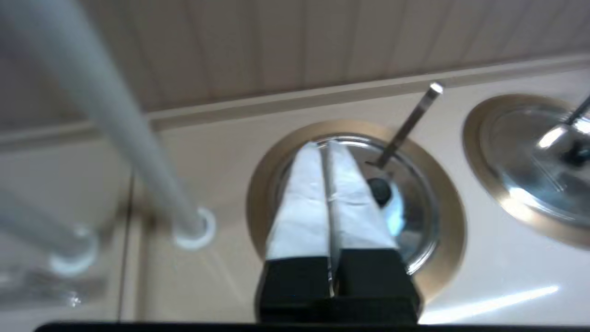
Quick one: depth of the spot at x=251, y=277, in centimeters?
35.7 cm.

